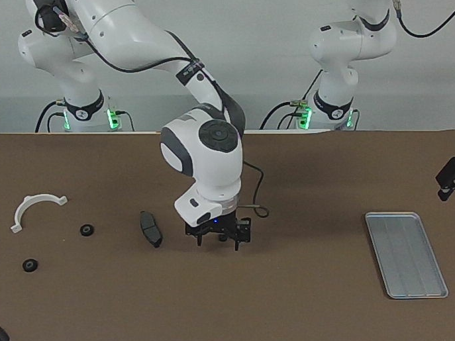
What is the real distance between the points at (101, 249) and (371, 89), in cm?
154.5
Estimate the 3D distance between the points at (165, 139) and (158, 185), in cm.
37.6
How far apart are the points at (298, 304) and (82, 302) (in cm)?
48.8
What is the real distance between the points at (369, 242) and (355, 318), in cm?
21.0
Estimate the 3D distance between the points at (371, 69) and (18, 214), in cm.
159.4
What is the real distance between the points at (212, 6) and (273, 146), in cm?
70.8
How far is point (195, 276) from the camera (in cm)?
96.3
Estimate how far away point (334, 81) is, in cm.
122.6
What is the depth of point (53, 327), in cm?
88.2
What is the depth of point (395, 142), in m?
1.226
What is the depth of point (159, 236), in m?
1.016
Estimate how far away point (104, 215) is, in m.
1.057
